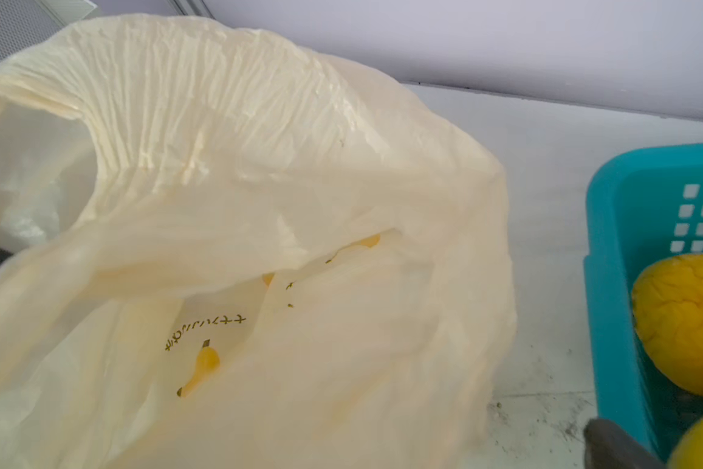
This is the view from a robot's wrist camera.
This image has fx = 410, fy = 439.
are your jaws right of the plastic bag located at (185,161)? Yes.
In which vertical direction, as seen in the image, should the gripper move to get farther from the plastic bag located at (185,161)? down
